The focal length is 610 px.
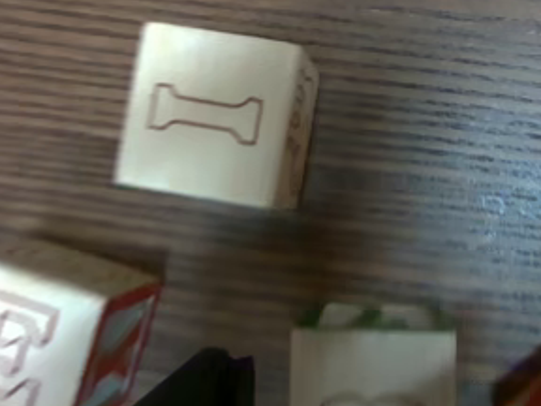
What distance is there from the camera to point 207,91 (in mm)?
115

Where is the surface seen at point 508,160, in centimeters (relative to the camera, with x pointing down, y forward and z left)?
(-1.0, 13.3, -5.4)

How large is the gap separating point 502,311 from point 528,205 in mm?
25

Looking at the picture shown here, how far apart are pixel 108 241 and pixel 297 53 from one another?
0.068 metres

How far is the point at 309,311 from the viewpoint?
0.141 m

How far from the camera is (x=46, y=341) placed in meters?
0.121

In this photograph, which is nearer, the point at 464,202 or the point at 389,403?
the point at 389,403

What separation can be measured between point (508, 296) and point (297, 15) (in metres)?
0.081

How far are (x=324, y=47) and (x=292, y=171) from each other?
3.6 cm

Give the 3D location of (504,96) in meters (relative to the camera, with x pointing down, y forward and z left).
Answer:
(-0.024, 0.133, -0.054)

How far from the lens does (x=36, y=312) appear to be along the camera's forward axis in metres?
0.121

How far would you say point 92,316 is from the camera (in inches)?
4.72

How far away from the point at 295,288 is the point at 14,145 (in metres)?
0.075

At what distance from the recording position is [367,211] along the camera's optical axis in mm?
139

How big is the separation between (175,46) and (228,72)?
0.011m

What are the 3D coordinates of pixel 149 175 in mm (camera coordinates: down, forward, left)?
(-5, 117, 21)

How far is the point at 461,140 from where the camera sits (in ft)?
0.444

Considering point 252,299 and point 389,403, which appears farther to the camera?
point 252,299

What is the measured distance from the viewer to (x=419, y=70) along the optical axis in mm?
138

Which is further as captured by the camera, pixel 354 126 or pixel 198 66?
pixel 354 126

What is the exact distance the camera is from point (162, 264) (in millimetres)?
149
